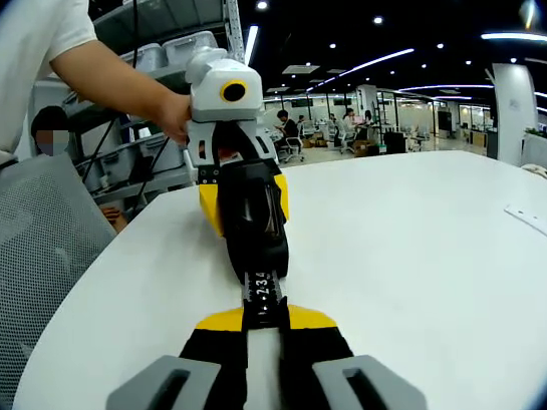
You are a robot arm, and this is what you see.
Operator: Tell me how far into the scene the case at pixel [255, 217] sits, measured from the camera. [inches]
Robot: 5.8 inches
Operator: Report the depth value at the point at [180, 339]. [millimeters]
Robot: 106 millimeters
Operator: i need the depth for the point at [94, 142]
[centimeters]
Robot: 166.8 centimeters
